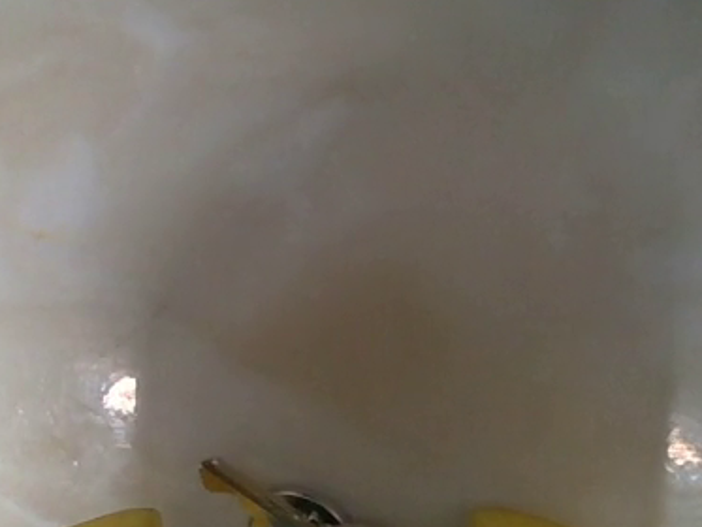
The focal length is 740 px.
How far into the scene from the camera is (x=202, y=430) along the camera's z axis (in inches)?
3.66

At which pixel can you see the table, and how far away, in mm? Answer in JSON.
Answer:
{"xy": [275, 89], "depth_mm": 82}

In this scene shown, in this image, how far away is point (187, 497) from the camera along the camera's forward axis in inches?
3.76

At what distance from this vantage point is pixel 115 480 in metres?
0.10

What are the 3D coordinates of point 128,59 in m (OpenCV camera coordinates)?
(-0.025, -0.023, 0.083)

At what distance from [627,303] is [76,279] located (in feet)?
0.21

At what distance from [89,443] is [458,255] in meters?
0.05

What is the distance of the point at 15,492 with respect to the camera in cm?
9.9

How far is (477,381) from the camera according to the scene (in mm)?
87

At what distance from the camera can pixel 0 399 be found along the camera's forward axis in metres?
0.10

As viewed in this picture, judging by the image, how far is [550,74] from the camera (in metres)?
0.08

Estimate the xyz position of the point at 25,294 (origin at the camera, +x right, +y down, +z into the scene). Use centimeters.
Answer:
(-4.1, 0.4, 9.2)

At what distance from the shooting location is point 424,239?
0.275 ft

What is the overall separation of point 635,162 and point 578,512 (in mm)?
42

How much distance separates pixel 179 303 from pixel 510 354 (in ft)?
0.13
